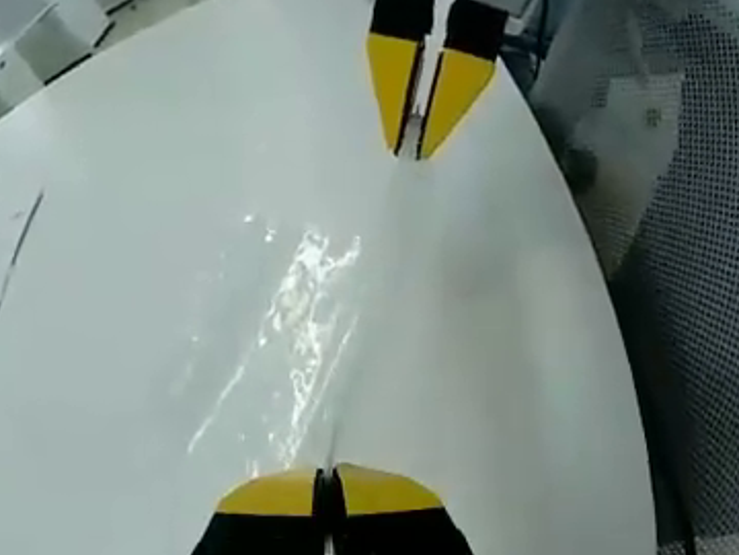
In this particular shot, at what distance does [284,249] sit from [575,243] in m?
0.199

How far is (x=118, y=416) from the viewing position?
0.885 feet

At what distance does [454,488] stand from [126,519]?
0.706 ft

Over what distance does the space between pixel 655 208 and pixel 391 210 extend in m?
0.179

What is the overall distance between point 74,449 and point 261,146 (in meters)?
0.308

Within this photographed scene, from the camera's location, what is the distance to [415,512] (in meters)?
0.086

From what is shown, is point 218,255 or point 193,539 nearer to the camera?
point 193,539

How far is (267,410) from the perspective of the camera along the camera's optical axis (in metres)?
0.249

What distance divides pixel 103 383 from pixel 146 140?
0.979 ft

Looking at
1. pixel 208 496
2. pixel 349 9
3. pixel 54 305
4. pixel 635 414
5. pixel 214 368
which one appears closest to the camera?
pixel 635 414

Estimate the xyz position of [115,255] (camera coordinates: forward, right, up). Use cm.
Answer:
(35.7, -23.5, 1.9)

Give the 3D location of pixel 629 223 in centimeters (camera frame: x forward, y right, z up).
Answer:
(24.4, 16.9, 3.3)

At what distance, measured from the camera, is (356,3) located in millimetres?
488

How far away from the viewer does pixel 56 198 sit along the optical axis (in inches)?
17.77

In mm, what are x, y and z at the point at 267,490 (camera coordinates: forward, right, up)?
(92, -23, -50)

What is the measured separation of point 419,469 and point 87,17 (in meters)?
4.475

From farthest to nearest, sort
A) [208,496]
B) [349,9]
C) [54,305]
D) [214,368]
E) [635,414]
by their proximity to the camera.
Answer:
[349,9] → [54,305] → [214,368] → [208,496] → [635,414]

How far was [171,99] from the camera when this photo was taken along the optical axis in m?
0.482

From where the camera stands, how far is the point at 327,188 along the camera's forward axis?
32.6cm

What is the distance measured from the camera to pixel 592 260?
0.244 meters

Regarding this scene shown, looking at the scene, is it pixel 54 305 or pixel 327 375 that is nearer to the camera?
pixel 327 375

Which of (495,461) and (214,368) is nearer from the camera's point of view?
(495,461)

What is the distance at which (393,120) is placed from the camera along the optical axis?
0.586 ft
